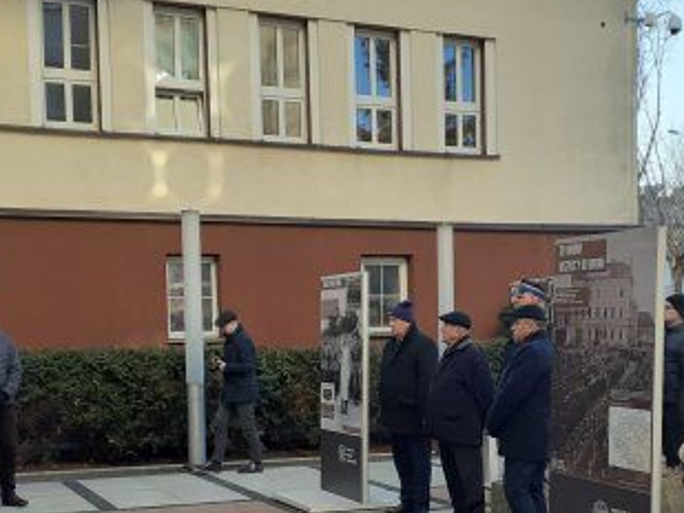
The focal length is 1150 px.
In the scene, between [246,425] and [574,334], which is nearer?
[574,334]

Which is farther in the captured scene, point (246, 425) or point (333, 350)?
point (246, 425)

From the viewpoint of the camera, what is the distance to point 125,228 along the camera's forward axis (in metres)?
16.9

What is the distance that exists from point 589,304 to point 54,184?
11130mm

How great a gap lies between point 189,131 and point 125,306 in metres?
2.79

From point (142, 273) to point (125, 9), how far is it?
3.76 m

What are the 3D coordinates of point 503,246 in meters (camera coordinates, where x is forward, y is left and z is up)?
(19.46, -2.75, 0.17)

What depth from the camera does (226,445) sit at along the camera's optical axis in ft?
46.6

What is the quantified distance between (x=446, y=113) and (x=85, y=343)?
6970mm

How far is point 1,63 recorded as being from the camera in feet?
53.7

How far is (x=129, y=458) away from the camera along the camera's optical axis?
13999 millimetres

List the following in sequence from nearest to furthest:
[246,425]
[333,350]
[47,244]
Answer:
[333,350]
[246,425]
[47,244]

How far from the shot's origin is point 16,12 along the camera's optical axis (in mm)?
16525

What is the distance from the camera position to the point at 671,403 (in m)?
9.48

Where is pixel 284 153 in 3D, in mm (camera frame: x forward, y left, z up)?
(17842, 865, 1558)

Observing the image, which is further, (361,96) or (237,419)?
(361,96)

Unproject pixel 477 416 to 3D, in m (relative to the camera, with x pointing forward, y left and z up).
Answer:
(9.11, -1.08, -1.29)

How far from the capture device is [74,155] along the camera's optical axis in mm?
16565

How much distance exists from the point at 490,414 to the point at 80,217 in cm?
1004

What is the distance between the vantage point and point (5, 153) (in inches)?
639

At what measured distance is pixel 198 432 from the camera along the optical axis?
1364 cm

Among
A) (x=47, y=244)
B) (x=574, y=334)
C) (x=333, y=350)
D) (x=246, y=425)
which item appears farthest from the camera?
(x=47, y=244)

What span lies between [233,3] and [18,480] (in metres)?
8.19
